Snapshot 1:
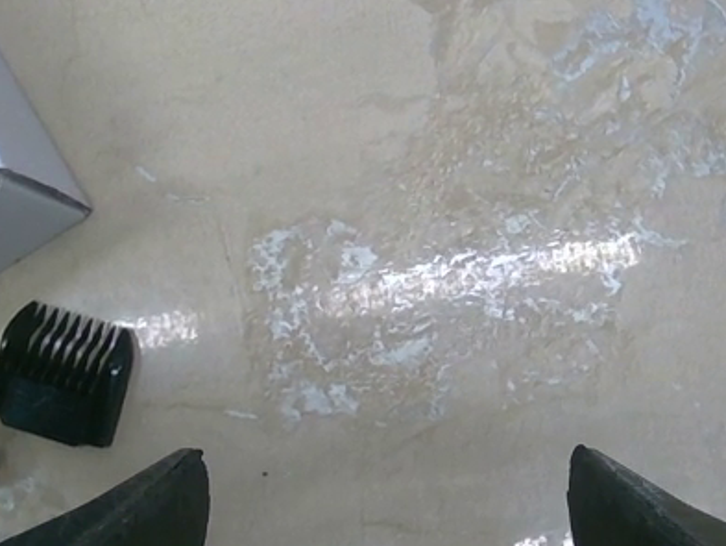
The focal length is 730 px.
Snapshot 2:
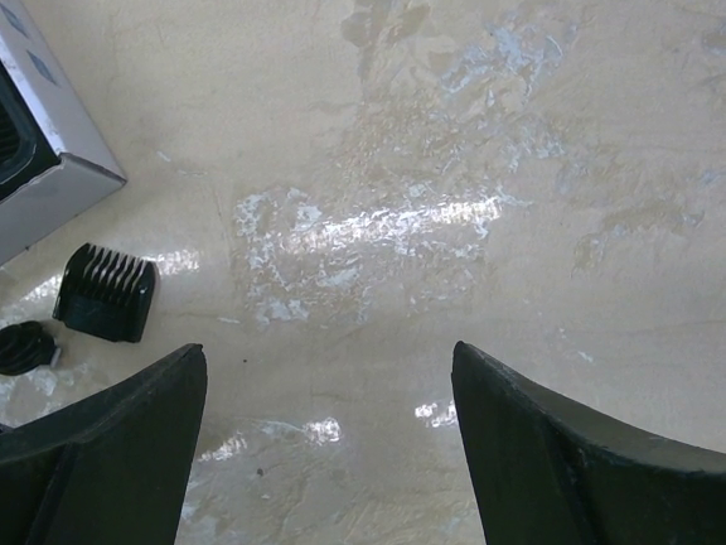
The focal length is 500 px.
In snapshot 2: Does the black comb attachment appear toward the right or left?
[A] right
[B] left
B

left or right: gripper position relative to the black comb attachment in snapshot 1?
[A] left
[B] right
B

